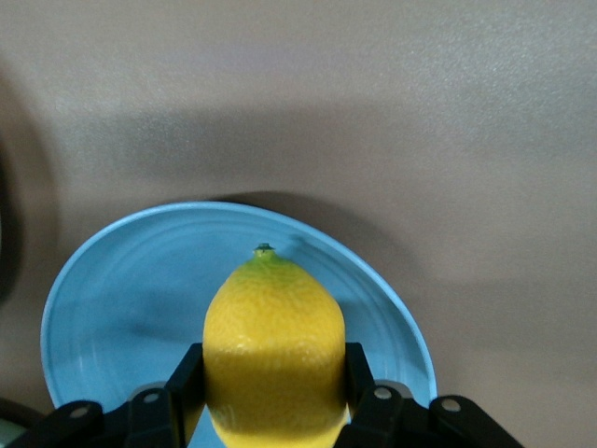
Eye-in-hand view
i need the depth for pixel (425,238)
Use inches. 6.5 inches
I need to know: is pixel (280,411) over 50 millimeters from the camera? Yes
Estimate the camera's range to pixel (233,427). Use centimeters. 12.8 centimeters
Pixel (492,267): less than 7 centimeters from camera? No
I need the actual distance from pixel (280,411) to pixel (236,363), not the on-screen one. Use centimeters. 2.2 centimeters
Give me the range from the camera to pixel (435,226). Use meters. 0.163 meters
